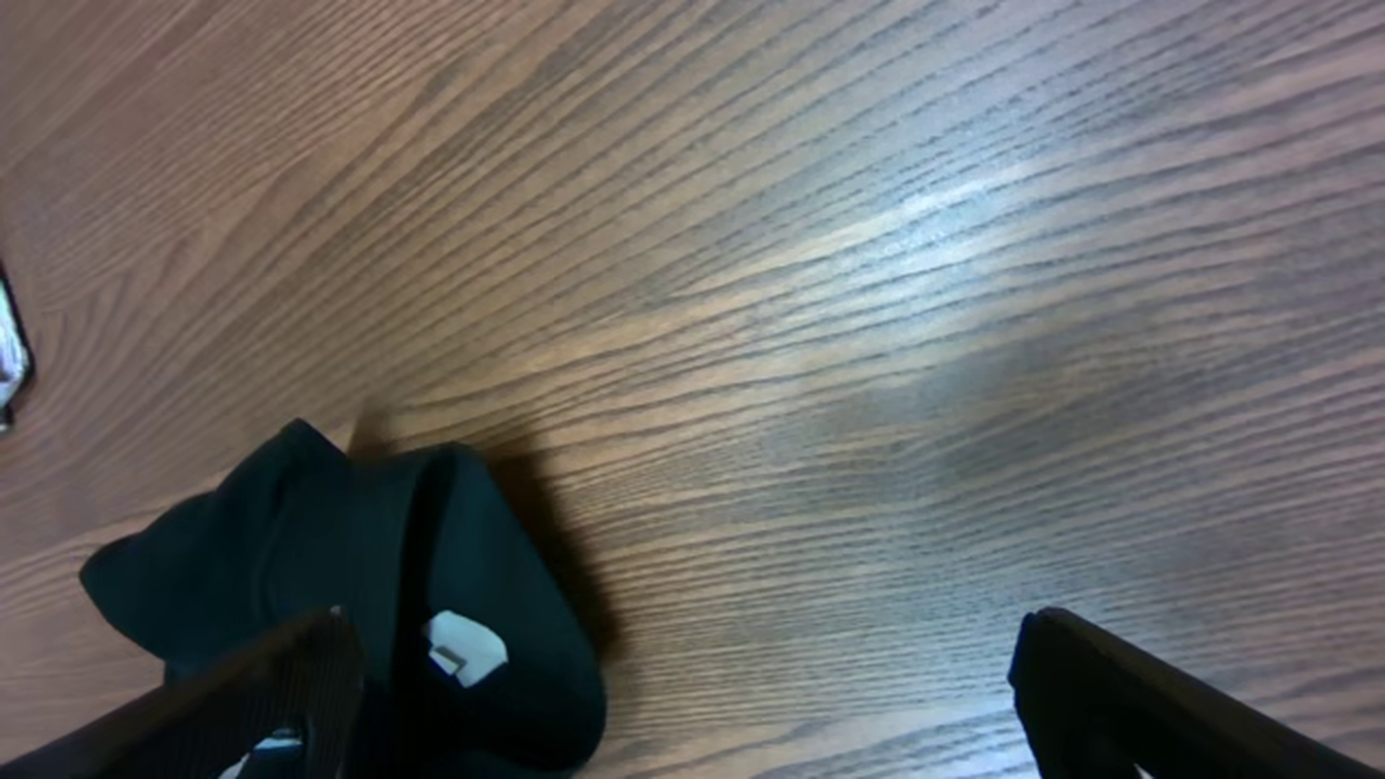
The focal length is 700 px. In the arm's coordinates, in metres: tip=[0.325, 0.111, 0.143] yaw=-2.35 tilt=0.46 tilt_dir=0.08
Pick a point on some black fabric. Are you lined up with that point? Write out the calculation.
Black fabric: pixel (386, 539)
Where the gripper would land: (849, 434)
Gap right in the picture ≈ -0.166 m
Gap up in the picture ≈ -0.047 m
Picture right, in the arm's axes = (cos(yaw), sin(yaw)) = (cos(-2.35), sin(-2.35)) = (-0.703, -0.711)
Picture up, in the arm's axes = (-sin(yaw), cos(yaw)) = (0.711, -0.703)
Move = gap right * picture right + gap up * picture up = -0.166 * (-0.703, -0.711) + (-0.047) * (0.711, -0.703) = (0.083, 0.151) m
Target = tip + move = (0.325, 0.111) + (0.083, 0.151) = (0.408, 0.262) m
Length of the move = sqrt(0.083^2 + 0.151^2) = 0.172 m
Lined up (within 0.02 m)? 0.172 >= 0.02, so no
